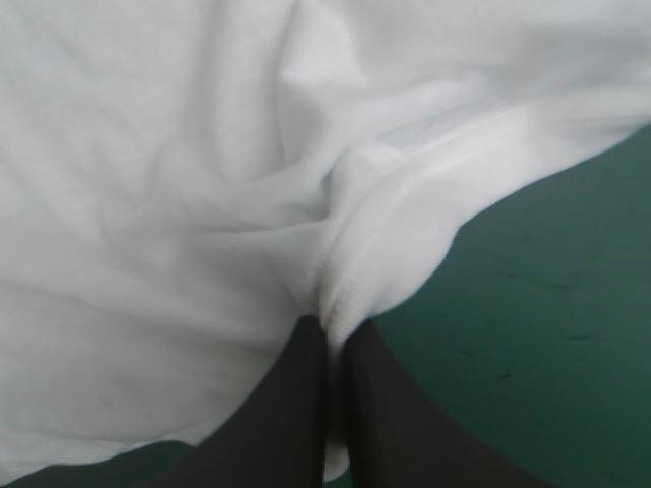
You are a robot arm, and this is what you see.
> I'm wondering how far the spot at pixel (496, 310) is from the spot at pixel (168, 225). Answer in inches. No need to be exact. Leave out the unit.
5
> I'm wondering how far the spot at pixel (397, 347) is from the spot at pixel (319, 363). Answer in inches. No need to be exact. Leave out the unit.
4
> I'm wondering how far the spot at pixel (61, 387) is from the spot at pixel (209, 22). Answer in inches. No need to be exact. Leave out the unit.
5
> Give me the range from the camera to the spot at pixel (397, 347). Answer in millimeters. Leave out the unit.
192
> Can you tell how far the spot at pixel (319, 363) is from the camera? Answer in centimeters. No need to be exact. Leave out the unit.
10
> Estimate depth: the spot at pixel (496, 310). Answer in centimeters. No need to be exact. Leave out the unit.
19
